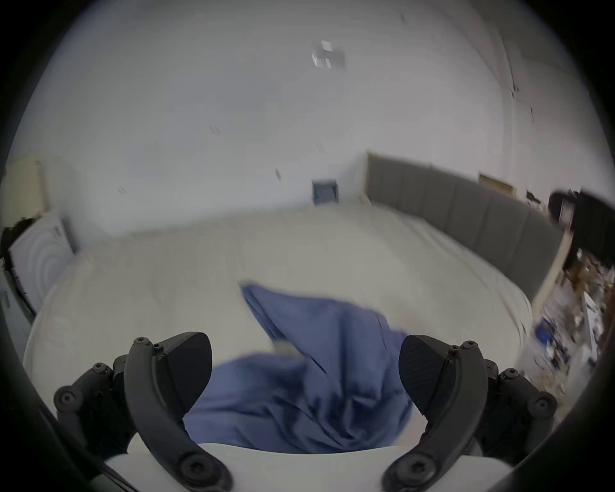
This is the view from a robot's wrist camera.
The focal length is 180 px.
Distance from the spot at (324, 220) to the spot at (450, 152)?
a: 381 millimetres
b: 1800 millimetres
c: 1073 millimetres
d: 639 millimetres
b
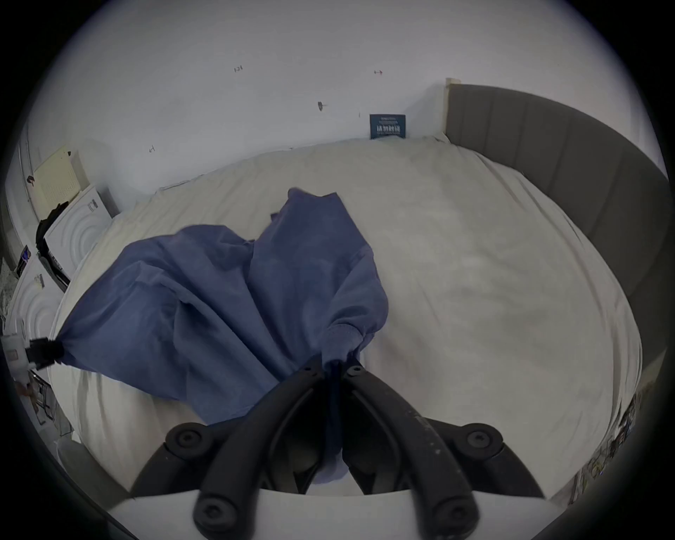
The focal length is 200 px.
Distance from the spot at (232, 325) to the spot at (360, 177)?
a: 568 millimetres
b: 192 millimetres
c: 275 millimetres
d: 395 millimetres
d
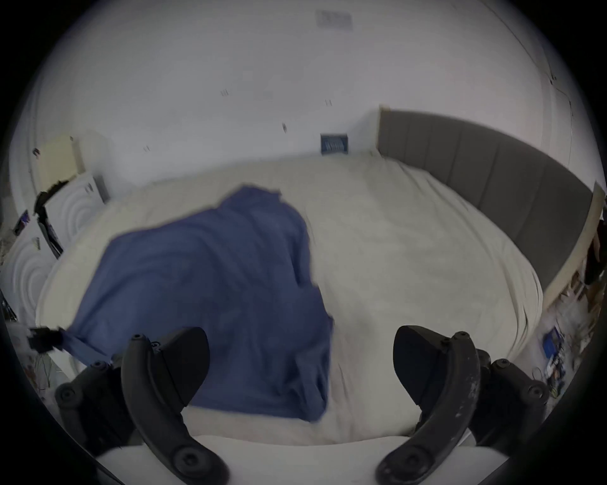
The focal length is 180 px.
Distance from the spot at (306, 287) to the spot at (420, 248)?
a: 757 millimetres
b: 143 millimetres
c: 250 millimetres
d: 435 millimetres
c
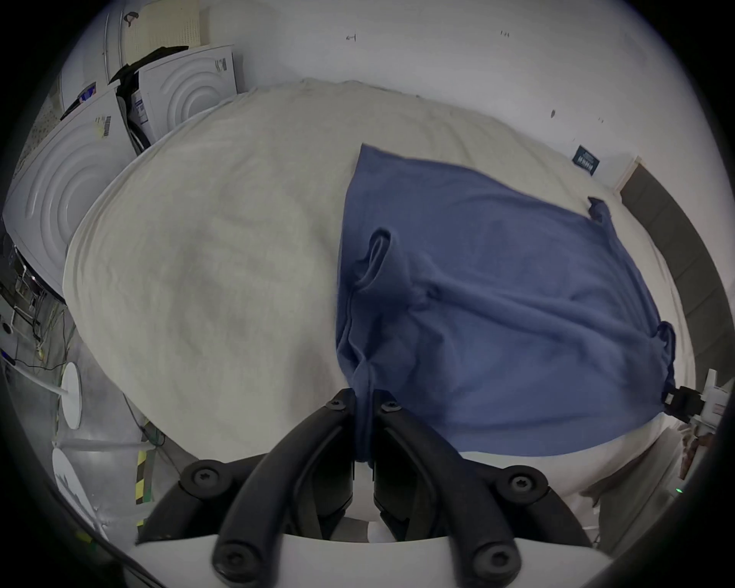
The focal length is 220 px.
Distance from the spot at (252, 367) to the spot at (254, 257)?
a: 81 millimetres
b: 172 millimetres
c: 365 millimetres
a
